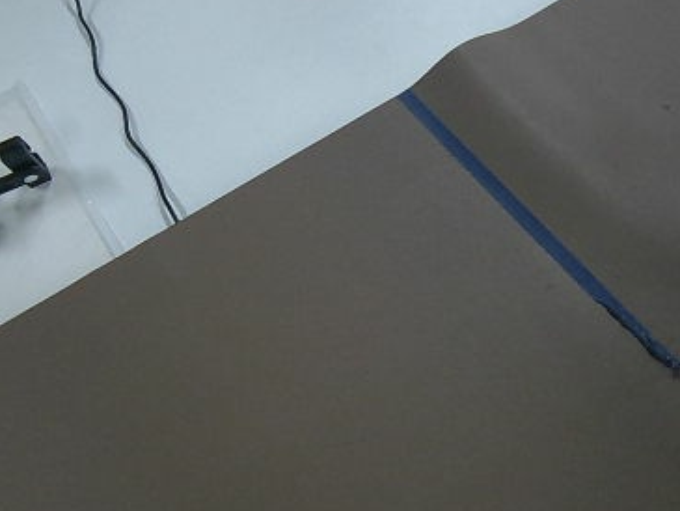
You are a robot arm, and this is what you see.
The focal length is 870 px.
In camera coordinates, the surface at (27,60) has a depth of 801 millimetres.
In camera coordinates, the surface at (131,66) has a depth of 782 millimetres.
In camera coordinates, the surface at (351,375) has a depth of 475 millimetres.
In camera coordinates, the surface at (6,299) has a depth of 661 millimetres.
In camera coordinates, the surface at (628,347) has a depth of 462 millimetres.
